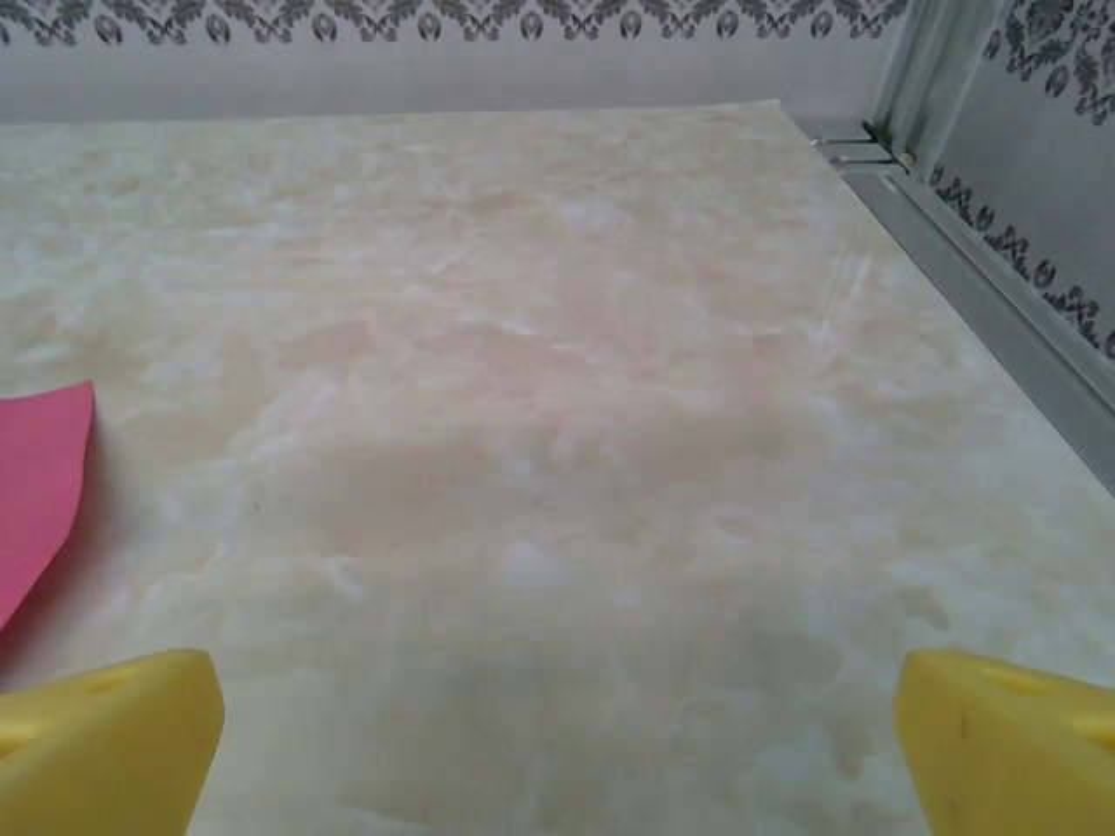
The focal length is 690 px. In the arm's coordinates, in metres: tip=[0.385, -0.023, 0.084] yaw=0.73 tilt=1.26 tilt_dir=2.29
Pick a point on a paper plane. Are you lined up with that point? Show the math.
Paper plane: pixel (35, 485)
Where the gripper would land if it went straight down: below the image
Error right in the image ≈ -0.146 m
Error up in the image ≈ 0.085 m
Image right, in the arm's axes = (cos(yaw), sin(yaw)) = (cos(0.73), sin(0.73)) = (0.745, 0.667)
Image up, in the arm's axes = (-sin(yaw), cos(yaw)) = (-0.667, 0.745)
Move = error right × image right + error up × image up = -0.146 × (0.745, 0.667) + 0.085 × (-0.667, 0.745) = (-0.165, -0.034) m
New position = tip + move = (0.385, -0.023) + (-0.165, -0.034) = (0.220, -0.057) m
Distance to move = √((-0.165)² + (-0.034)²) = 0.168 m
Lined up (within 0.02 m)? 0.168 ≥ 0.02, so no
